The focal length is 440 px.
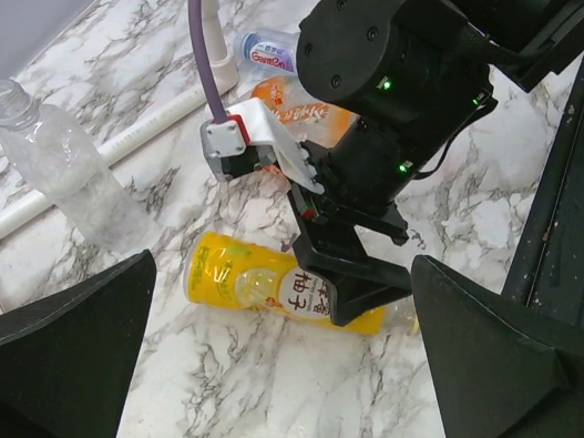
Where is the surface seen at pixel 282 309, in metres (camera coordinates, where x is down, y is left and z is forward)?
(0.077, 0.008, 0.369)

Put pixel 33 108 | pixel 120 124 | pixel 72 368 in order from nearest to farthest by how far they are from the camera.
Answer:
pixel 72 368 < pixel 33 108 < pixel 120 124

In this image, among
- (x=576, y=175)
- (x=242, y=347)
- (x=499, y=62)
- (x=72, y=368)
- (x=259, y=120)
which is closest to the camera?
(x=72, y=368)

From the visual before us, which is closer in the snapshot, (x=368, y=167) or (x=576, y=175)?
(x=368, y=167)

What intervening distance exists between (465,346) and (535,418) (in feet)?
0.098

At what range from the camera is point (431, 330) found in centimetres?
12.7

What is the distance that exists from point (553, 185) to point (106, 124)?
54.1cm

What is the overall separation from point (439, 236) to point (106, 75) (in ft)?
1.641

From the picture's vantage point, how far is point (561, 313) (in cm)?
39.0

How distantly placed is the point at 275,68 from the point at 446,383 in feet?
1.702

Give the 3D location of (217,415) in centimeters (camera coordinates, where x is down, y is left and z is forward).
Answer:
(17.3, 6.5, 38.6)

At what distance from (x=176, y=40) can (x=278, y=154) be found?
46.2 centimetres

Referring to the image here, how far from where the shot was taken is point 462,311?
103mm

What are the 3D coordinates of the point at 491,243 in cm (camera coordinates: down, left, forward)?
(2.4, -20.0, 43.0)

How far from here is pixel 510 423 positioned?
0.263ft

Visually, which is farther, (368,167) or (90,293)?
(368,167)

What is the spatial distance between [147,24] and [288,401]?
1.895ft

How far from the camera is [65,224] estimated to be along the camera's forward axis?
0.502 metres

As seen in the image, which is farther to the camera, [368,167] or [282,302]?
[282,302]

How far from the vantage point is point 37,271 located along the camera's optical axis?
0.476 m

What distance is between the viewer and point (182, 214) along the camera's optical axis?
48.9 centimetres

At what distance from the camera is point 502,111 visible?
1.658 ft

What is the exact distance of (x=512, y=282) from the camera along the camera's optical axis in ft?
1.346
